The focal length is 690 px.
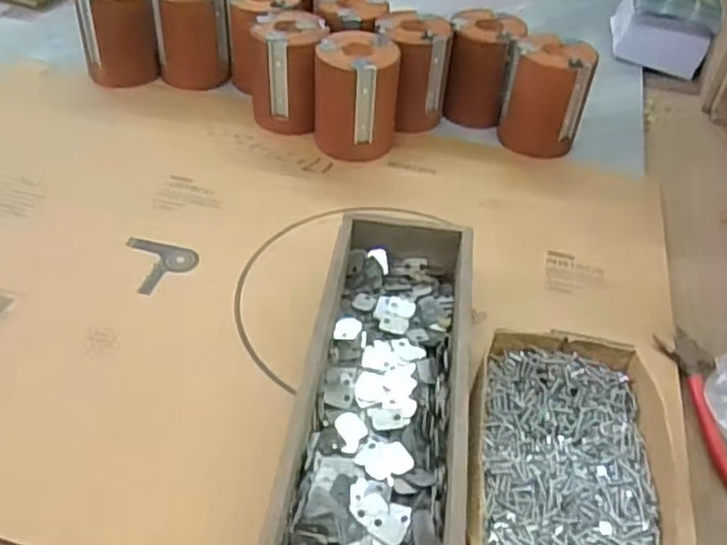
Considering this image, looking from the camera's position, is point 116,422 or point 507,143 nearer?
point 116,422

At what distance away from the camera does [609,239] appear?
23.93 inches

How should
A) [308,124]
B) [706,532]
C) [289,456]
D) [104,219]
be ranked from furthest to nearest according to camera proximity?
[308,124]
[104,219]
[706,532]
[289,456]

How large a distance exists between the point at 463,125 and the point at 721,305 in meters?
0.31

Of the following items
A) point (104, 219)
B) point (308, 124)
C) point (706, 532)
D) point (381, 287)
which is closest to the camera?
point (706, 532)

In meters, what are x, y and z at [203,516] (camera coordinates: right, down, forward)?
(-0.097, 0.148, 0.420)

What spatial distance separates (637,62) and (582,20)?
0.12 meters

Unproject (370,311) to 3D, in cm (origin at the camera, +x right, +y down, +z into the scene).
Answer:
(0.5, 2.8, 49.9)

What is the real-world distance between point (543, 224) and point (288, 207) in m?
0.23

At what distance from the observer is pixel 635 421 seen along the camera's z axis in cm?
43.9

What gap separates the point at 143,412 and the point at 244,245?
175 millimetres

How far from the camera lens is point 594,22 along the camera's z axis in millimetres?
932

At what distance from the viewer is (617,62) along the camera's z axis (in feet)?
2.79

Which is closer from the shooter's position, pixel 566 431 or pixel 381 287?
pixel 566 431

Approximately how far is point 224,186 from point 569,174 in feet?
1.11

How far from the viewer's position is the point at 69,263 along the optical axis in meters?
0.55

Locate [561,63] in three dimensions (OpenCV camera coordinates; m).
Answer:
(0.184, -0.194, 0.641)

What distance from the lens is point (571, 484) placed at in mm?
404

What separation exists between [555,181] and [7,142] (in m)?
0.53

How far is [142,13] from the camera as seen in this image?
28.10 inches

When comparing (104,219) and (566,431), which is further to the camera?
(104,219)

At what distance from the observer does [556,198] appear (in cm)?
65.0

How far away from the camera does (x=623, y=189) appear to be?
671mm
